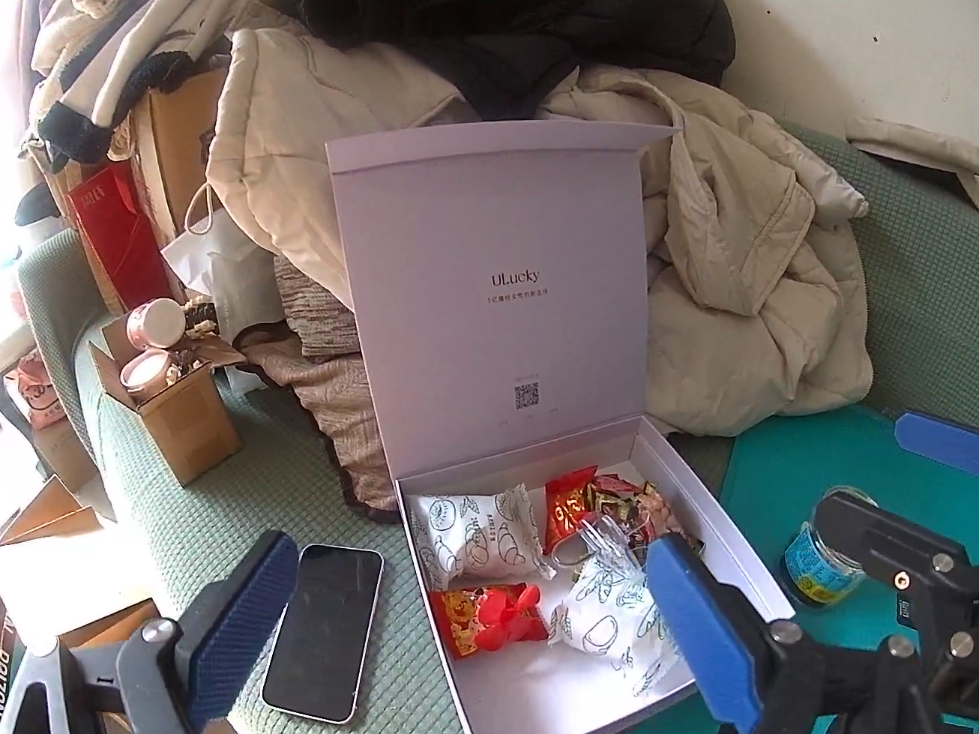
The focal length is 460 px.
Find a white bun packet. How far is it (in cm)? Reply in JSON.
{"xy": [474, 532], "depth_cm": 30.8}
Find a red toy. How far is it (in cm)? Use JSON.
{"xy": [508, 611], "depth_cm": 26.5}
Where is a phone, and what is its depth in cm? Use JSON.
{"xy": [324, 633], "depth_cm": 29.0}
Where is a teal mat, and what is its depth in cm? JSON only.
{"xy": [857, 461], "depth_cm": 39.2}
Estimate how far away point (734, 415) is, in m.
0.405
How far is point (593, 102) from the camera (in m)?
0.386
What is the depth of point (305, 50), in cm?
27.7
